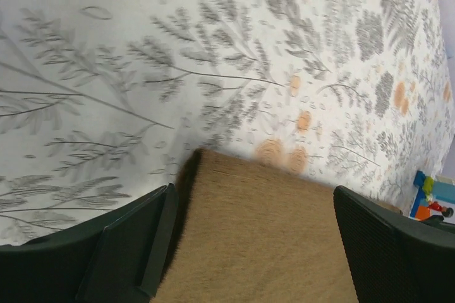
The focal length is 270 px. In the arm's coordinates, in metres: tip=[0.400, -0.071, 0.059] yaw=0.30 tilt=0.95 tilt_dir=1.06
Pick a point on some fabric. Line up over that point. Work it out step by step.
Fabric: pixel (299, 84)
Spot straight below the gripper: (203, 168)
Error right in the picture ≈ 0.100 m
Error up in the picture ≈ 0.053 m
Picture right, in the arm's axes = (cos(yaw), sin(yaw)) = (cos(0.30), sin(0.30)) = (0.955, 0.296)
Picture up, in the arm's axes = (-sin(yaw), cos(yaw)) = (-0.296, 0.955)
Move = error right × picture right + error up × picture up = 0.100 × (0.955, 0.296) + 0.053 × (-0.296, 0.955) = (0.080, 0.080) m
New position = tip + move = (0.400, -0.071) + (0.080, 0.080) = (0.480, 0.009) m
Length of the move = √(0.080² + 0.080²) = 0.113 m
Lined up before the move (within 0.02 m)? 0.113 ≥ 0.02, so no
